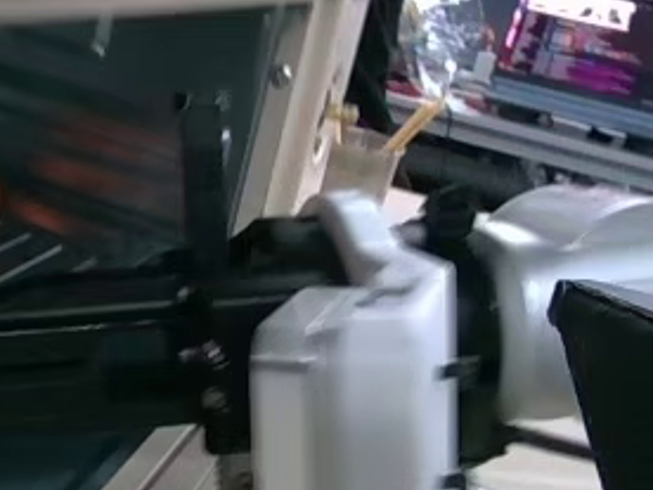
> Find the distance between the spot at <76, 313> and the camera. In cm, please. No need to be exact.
About 19 centimetres.
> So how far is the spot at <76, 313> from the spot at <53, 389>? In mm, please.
About 17 millimetres.
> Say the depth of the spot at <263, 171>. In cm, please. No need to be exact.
About 34 centimetres.
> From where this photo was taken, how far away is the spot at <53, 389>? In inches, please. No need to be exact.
About 7 inches.
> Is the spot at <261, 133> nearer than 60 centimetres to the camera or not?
Yes.
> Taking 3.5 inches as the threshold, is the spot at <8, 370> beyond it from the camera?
Yes.
